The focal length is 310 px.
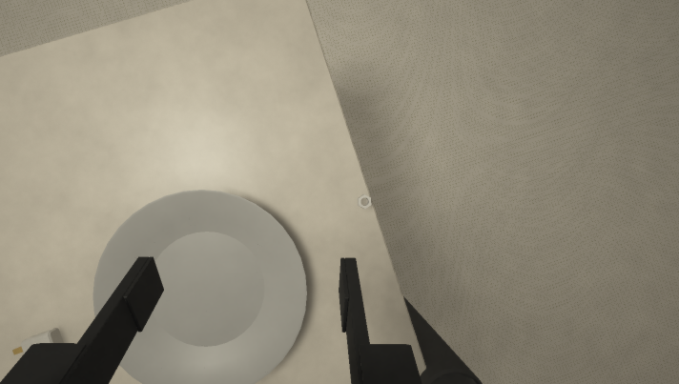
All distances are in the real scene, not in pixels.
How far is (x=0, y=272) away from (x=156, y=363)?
22.4cm

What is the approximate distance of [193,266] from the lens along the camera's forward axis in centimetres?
37.7

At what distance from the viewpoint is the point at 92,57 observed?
0.357 metres

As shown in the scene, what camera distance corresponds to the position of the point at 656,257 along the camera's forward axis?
45.93 inches

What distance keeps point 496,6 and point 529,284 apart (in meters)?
0.945

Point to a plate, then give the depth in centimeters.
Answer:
(208,293), 38.0 centimeters

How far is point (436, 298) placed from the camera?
1069mm

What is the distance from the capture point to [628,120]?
1.139 metres

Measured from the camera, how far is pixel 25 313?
35.6 cm

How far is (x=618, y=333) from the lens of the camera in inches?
45.52

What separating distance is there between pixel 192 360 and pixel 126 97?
338 mm

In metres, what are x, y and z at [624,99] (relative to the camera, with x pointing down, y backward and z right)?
(-0.321, -1.135, 0.966)

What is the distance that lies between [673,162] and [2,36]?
224.7cm

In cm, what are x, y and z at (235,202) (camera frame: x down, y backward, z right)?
(1.2, -36.5, -12.9)

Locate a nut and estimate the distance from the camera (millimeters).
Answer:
(368,201), 401 millimeters

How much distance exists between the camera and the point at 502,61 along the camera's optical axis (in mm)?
1074
